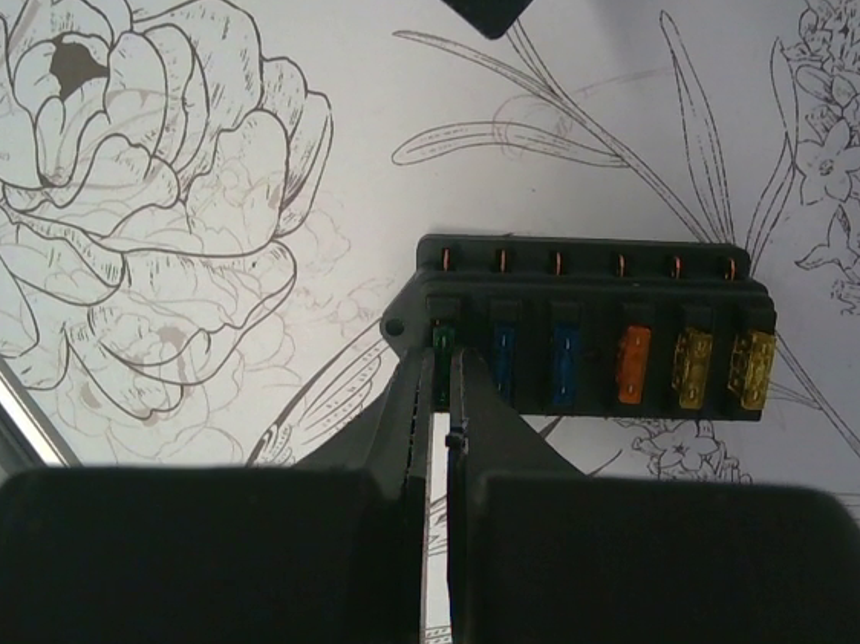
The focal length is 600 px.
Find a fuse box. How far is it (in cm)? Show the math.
Position in the image: (596, 300)
Edge pixels: (381, 320), (774, 335)
Apparent span = √((774 - 381)² + (335 - 320)²) = 393 px
Real span ≈ 10.2 cm
Depth = focal length · real span / apparent span = 600 · 10.2 / 393 = 15.6 cm
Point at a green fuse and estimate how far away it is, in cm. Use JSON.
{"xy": [444, 341], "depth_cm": 14.7}
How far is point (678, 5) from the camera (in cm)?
16.1
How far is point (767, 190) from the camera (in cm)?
17.2
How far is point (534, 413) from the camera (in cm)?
15.8
